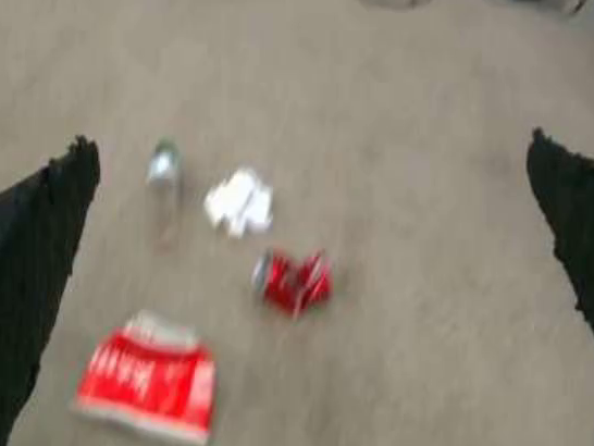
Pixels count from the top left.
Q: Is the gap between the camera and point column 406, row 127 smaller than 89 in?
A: Yes
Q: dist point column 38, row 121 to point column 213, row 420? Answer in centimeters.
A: Roughly 60.9 cm
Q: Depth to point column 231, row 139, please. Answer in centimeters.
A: Roughly 102.3 cm
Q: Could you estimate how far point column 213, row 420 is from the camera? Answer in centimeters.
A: Roughly 64.3 cm
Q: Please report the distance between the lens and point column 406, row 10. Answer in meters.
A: Roughly 1.597 m
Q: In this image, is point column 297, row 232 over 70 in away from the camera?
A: No
